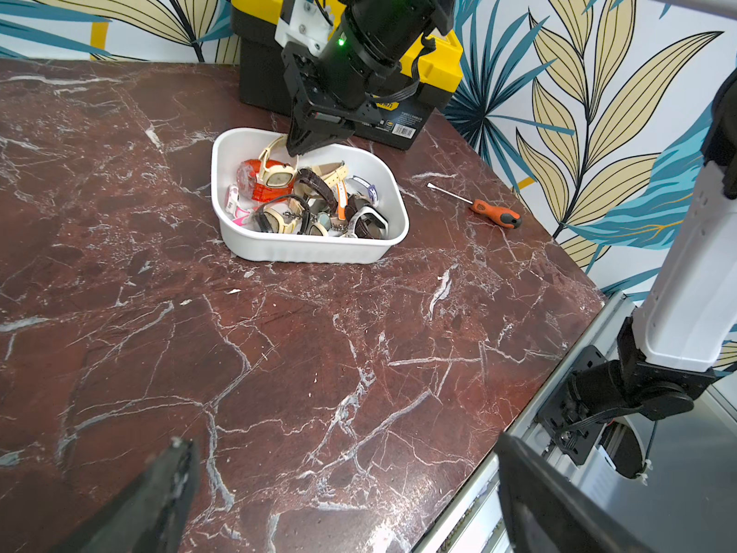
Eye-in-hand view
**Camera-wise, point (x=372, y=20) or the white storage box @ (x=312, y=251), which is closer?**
point (x=372, y=20)

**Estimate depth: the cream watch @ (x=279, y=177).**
0.399 m

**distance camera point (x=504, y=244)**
0.605 m

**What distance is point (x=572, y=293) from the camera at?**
0.613 m

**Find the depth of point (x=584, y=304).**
0.610 m

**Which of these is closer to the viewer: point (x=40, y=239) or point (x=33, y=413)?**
point (x=33, y=413)

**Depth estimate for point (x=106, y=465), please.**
0.229 m

